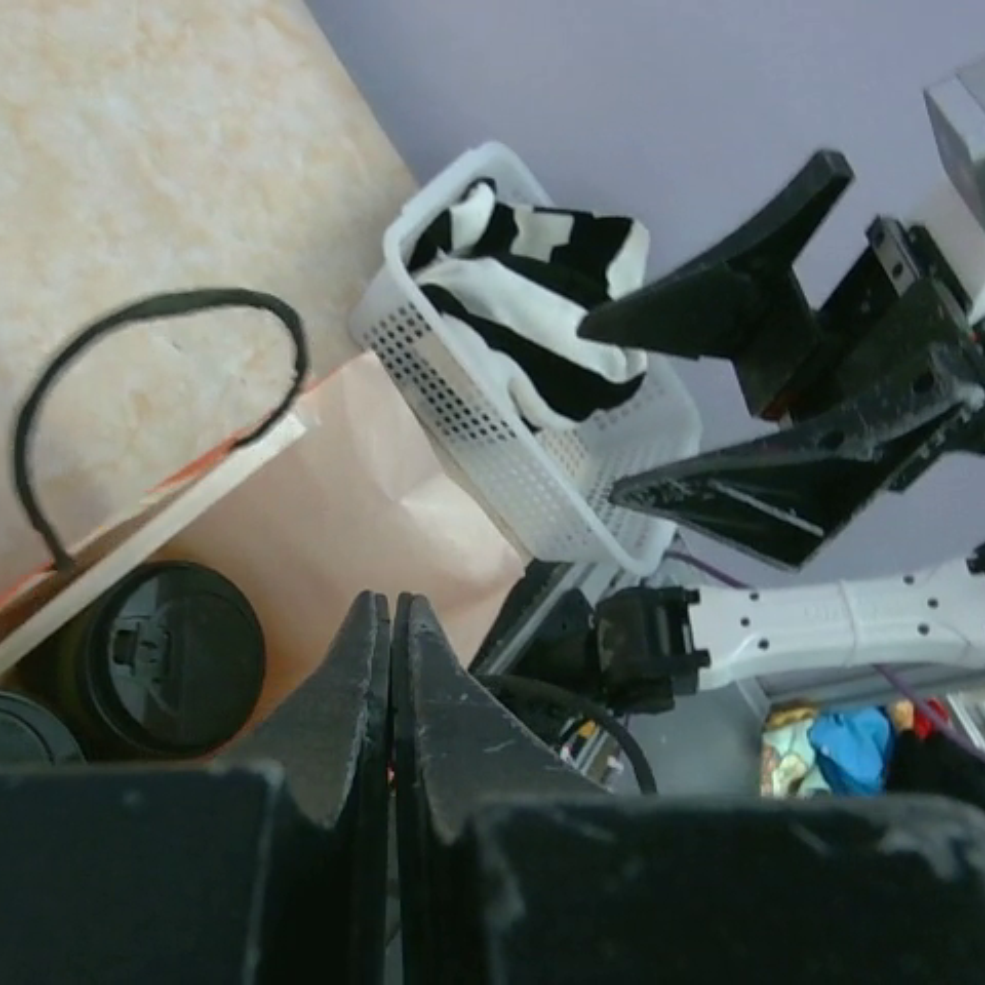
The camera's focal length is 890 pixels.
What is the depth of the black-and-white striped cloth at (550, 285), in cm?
77.7
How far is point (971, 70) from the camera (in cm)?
28.6
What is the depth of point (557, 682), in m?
0.713
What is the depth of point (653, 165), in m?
0.826
